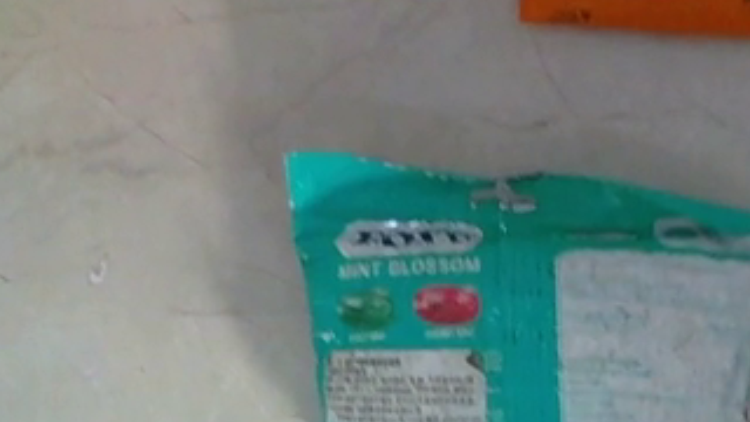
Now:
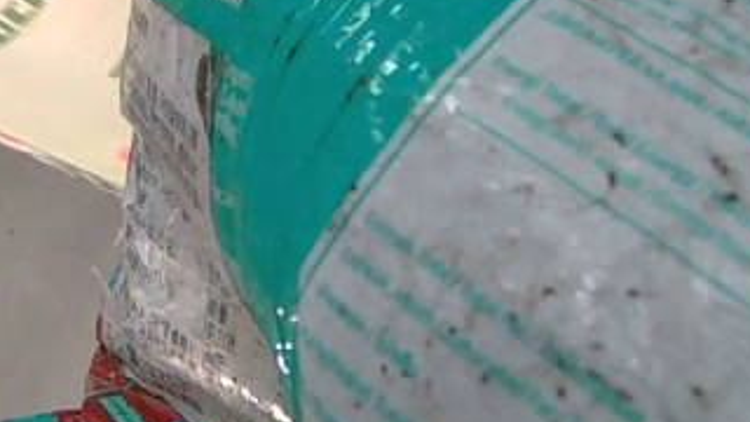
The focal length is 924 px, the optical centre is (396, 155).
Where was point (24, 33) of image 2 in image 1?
out of view
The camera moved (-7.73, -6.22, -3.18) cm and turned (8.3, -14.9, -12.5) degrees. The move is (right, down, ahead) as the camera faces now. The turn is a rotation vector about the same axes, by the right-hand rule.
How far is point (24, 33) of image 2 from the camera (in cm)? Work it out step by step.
In image 1: out of view, so can't triangulate
Depth by eye ~ 23.3 cm
